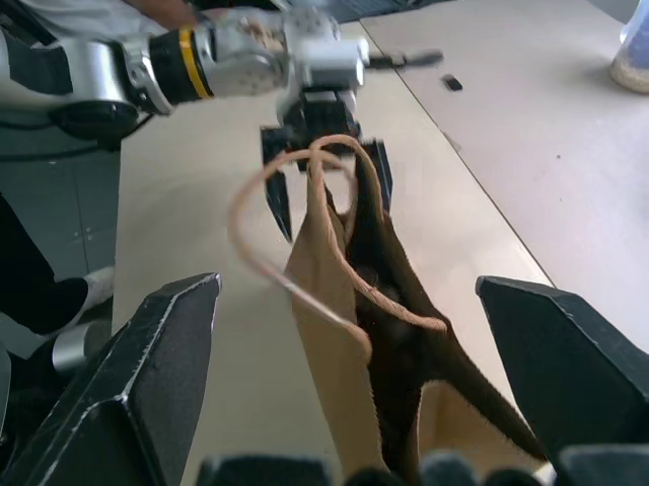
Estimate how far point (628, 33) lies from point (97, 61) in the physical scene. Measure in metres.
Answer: 0.603m.
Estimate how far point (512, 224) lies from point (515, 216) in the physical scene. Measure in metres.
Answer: 0.012m.
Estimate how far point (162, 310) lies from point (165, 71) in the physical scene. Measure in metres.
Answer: 0.319m.
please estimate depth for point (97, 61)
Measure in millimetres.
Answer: 316mm.
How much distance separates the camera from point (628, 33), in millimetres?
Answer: 497mm.
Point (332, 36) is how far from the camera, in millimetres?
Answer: 301mm.
